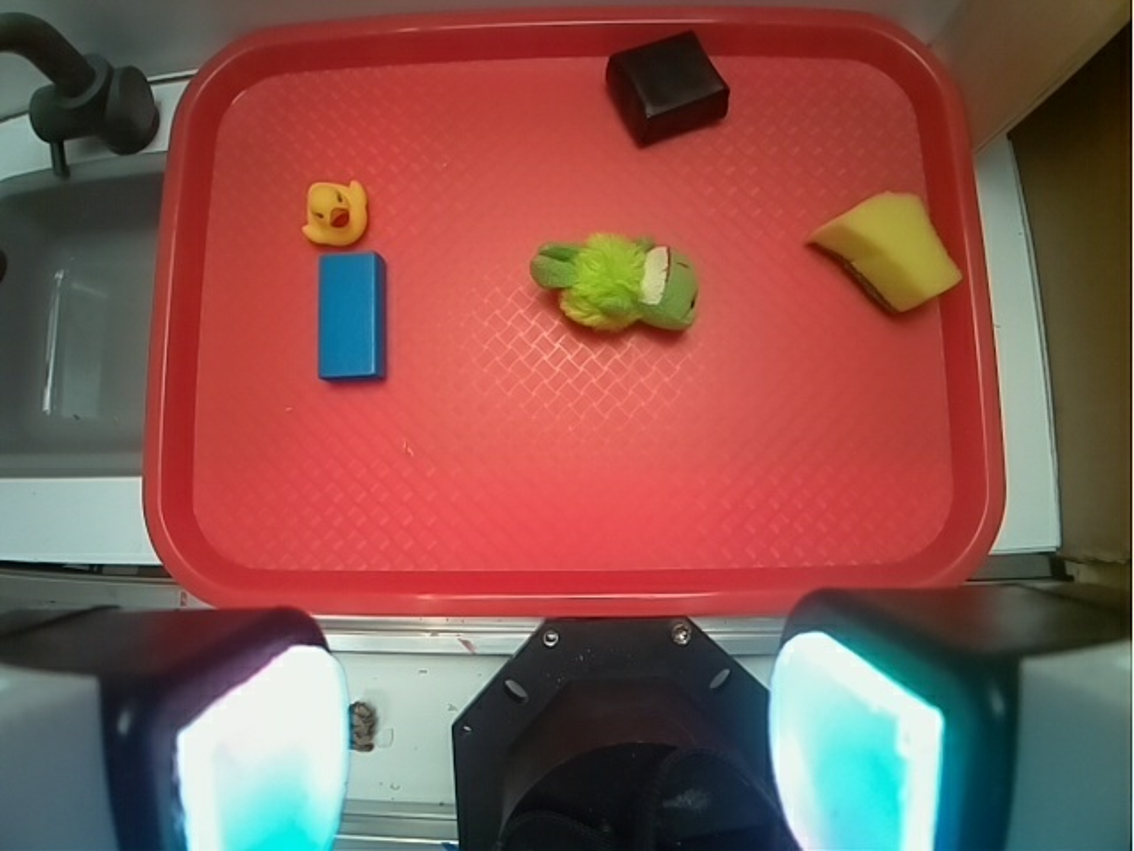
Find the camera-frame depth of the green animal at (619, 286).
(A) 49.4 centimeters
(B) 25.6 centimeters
(B)
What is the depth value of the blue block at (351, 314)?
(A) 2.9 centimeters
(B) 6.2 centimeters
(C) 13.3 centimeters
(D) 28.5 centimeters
(D)
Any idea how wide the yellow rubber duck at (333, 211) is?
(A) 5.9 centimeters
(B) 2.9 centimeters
(B)
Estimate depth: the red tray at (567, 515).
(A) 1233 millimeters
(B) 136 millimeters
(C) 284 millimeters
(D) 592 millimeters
(C)
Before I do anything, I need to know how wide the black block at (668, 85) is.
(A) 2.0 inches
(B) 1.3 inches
(A)
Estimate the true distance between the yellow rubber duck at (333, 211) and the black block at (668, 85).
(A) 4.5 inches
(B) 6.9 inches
(B)
